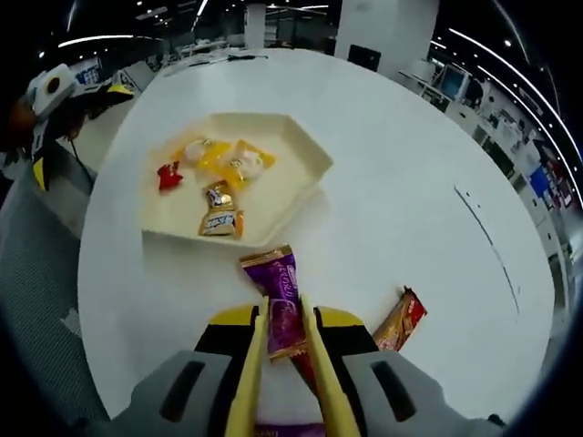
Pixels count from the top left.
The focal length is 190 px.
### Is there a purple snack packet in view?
yes

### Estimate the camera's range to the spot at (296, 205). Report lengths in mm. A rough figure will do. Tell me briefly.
The spot at (296, 205) is at a depth of 180 mm.

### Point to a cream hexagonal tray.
(310, 141)

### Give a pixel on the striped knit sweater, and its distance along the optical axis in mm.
I can't tell, because I don't see any striped knit sweater.

